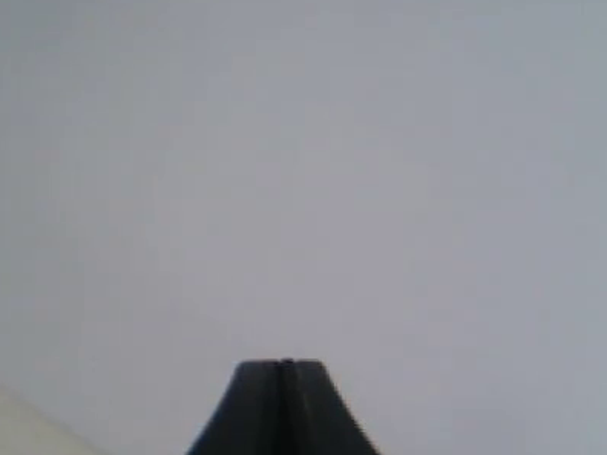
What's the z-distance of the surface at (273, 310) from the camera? 615 millimeters
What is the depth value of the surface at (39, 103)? 596 millimeters
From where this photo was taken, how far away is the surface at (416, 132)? 570 millimeters
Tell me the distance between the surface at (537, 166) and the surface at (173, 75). 283 millimeters
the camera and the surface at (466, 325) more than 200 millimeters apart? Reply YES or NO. YES
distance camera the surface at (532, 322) 595 millimeters
